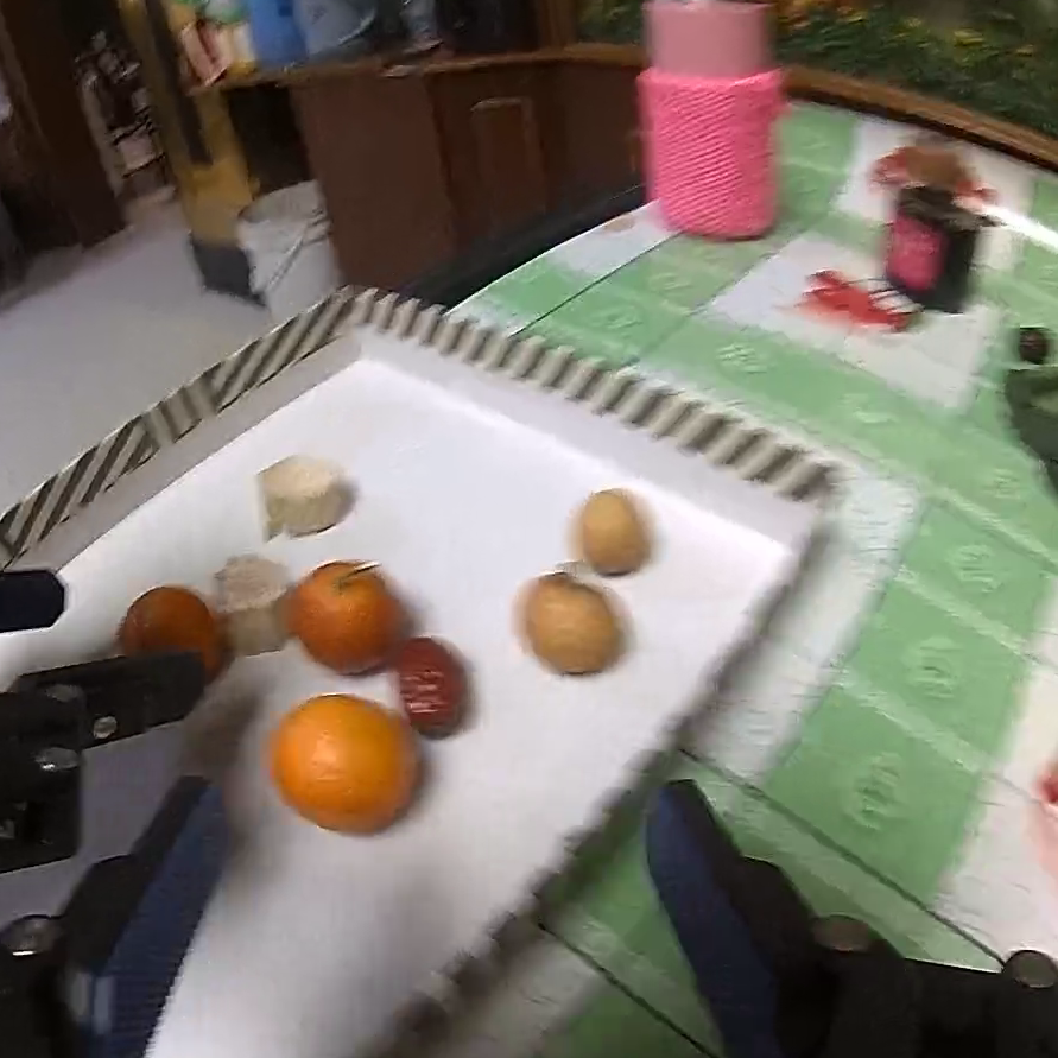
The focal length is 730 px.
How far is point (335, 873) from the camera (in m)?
0.171
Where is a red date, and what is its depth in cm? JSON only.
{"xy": [428, 667], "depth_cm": 18.8}
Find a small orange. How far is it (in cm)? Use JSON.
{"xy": [164, 619], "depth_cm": 20.1}
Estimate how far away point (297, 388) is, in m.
0.307
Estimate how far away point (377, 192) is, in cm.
139.1
